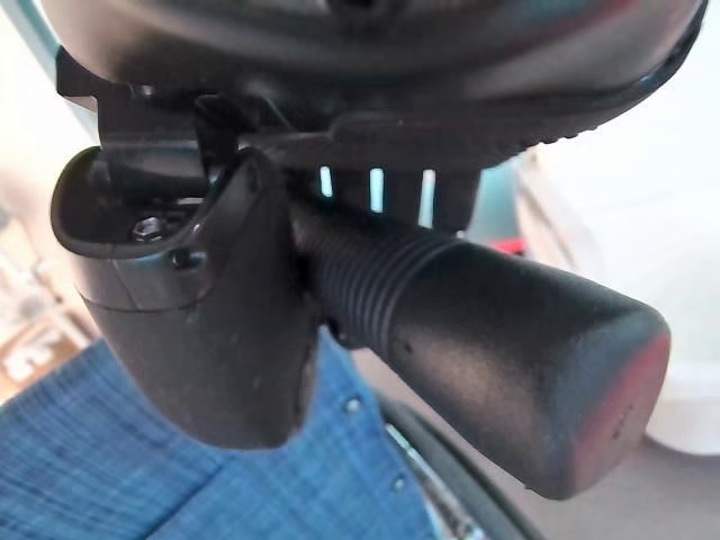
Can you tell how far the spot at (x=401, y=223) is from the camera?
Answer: 8.1 centimeters.
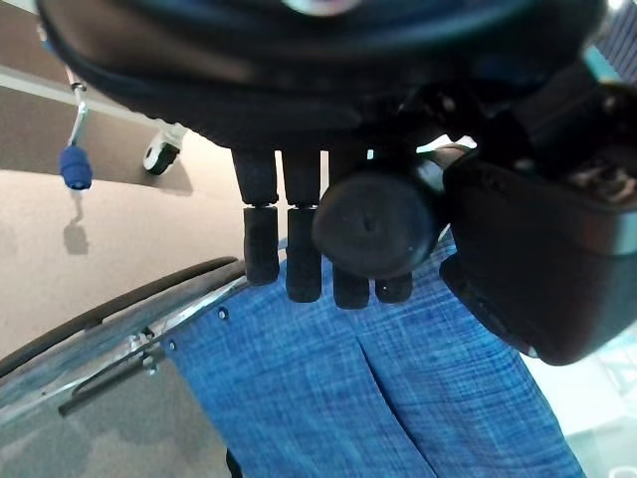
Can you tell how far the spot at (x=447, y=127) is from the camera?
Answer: 7.0 centimeters.
